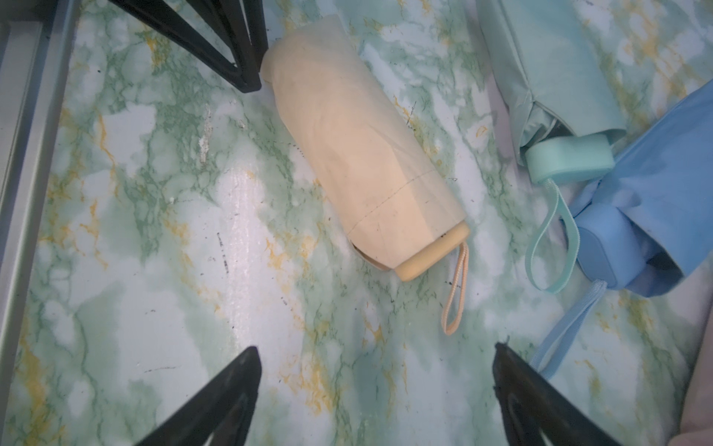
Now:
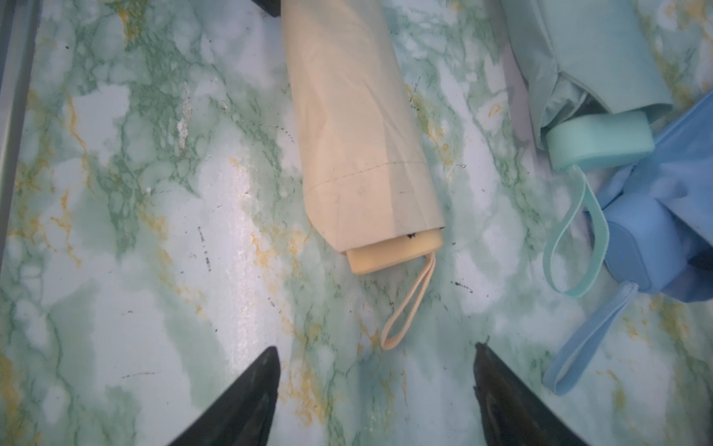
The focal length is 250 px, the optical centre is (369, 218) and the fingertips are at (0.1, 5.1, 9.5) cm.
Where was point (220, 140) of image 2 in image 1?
[238, 155]
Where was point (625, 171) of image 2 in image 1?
[593, 184]
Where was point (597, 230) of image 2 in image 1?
[570, 235]
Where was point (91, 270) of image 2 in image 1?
[116, 272]
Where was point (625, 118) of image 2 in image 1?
[590, 139]
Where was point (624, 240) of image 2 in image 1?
[592, 243]
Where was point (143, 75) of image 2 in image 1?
[169, 97]
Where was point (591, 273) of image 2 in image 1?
[566, 272]
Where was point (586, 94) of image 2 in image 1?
[556, 120]
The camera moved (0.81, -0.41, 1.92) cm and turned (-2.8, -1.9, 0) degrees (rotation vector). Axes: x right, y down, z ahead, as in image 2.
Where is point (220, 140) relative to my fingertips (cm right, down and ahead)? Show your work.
Same point in image 1: (238, 155)
Lens distortion: small
Corrected for the turn = (238, 155) rotated by (2.8, 1.9, 0) degrees = (247, 143)
Disparity in x = 247 - 220 = 27 px
Pixels from centre = 247 - 369 = -122 px
Depth = (focal length * move right - pixels from centre * move ahead) / disparity = (250 * 0.81 - (-122) * 1.92) / 27 = (202.5 - (-234.24)) / 27 = 436.74 / 27 = 16.2 cm
Right of the camera ≈ -9.8 cm
Down from the camera ≈ -4.7 cm
From the fingertips = (right, down, depth) - fingertips = (-9.8, -4.7, 16.2) - (0.1, 5.1, 9.5) = (-9.9, -9.8, 6.7) cm
Between the fingers? no
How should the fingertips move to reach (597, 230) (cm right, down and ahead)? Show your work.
Same point in image 1: (570, 235)
Lens distortion: small, but non-square pixels can throw off triangulation
Estimated depth ≈ 14.8 cm
Right of the camera = (x - centre x) * depth / focal length = (597 - 369) * 14.8 / 250 = 13.5 cm
Down from the camera = (y - centre y) * depth / focal length = (230 - 218) * 14.8 / 250 = 0.7 cm
From the fingertips = (right, down, depth) - fingertips = (13.5, 0.7, 14.8) - (0.1, 5.1, 9.5) = (13.4, -4.4, 5.3) cm
Between the fingers? no
